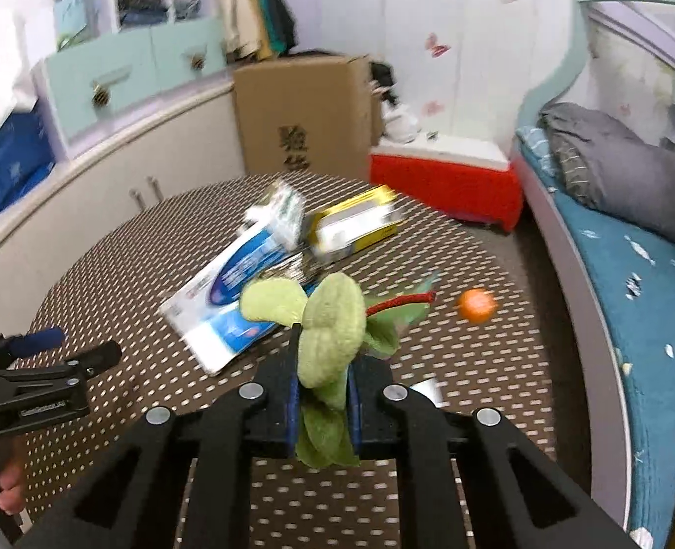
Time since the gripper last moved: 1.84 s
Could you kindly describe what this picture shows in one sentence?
A black gripper holds a green plush item over a round table with a brown patterned cover, some packages and a small orange fruit, with a bed on the right and a cardboard box behind.
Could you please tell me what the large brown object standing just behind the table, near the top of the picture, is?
A cardboard box
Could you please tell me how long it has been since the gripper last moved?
1.84 s
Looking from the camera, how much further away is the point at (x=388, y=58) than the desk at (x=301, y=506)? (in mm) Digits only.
1109
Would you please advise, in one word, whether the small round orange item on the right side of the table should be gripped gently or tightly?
Gently
